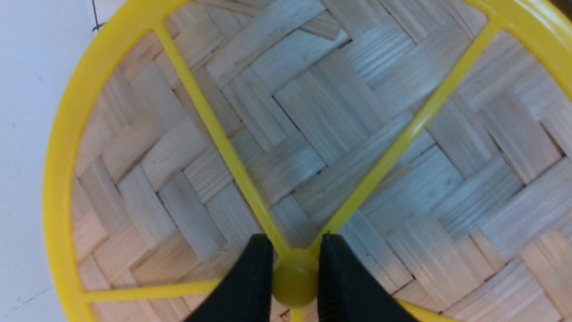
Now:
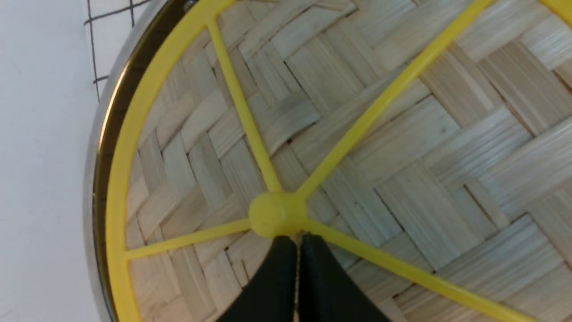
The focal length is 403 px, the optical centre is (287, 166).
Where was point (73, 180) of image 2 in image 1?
hidden
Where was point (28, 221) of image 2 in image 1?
hidden
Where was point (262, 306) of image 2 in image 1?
on the gripper
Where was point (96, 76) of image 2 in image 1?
hidden
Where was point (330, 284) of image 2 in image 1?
on the gripper
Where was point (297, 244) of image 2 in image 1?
on the gripper
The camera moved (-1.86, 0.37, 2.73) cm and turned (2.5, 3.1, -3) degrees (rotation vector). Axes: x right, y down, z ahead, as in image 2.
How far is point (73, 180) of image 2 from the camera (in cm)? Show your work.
In image 1: hidden, so can't triangulate
Depth ≈ 27.7 cm
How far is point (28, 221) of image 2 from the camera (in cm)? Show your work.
In image 1: hidden, so can't triangulate
Depth ≈ 24.6 cm
